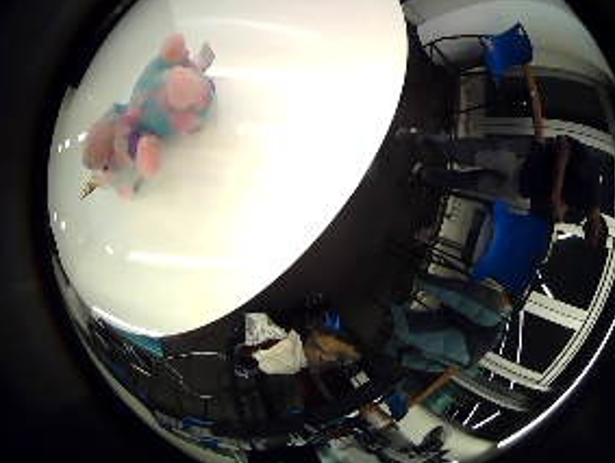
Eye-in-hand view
Query: Calculate the distance from the point at (x=405, y=244) to the point at (x=244, y=168). Report lengths in feet. Roughly is fine. Write numbers in words.
Result: six feet
Query: How far from the camera would you say the point at (x=396, y=209) is? Report lengths in feet. Roughly is fine. Write numbers in words.
Result: four feet
Query: From the camera, how far is the point at (x=461, y=222)? Report lengths in feet. Roughly is fine. Write numbers in words.
Result: five feet
